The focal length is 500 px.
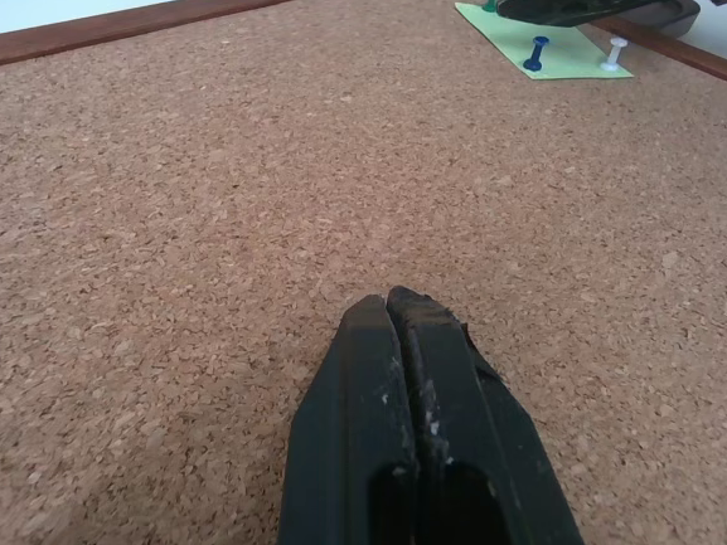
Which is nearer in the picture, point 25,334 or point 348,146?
point 25,334

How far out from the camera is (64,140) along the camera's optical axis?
0.132 metres

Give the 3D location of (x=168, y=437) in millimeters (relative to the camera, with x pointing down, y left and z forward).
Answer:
(29, 34, 85)

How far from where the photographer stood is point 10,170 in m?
0.122

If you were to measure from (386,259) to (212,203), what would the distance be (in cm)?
4.7

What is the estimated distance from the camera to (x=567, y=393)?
0.104 metres

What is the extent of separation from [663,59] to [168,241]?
0.816ft

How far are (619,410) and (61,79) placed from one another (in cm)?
17.9

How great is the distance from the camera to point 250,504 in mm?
80

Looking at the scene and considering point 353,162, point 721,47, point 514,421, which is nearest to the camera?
point 514,421

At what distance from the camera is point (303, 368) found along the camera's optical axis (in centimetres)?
9.8

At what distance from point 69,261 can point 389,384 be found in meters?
0.082

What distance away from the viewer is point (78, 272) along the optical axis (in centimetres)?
10.5

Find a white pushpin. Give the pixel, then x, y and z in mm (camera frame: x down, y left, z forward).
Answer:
[612,52], at (-98, -111, 221)

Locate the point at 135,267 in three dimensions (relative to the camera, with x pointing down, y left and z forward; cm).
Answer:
(-0.1, 5.1, 10.9)

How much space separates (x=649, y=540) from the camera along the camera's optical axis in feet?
0.287

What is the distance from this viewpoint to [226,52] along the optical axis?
180mm

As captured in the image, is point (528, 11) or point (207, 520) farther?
point (528, 11)

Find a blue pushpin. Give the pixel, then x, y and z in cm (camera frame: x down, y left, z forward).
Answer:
[536, 54], at (-9.1, -7.2, 20.7)
